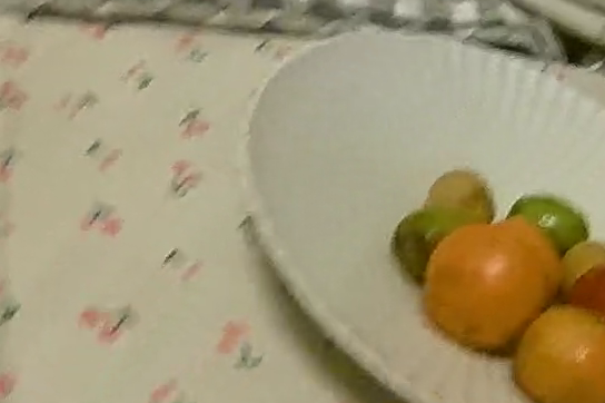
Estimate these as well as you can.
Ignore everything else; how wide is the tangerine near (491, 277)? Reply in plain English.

To grasp the tangerine near (491, 277), the gripper must open about 0.046 m.

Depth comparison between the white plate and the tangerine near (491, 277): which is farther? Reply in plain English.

Between the white plate and the tangerine near (491, 277), the greater distance from the camera belongs to the white plate.

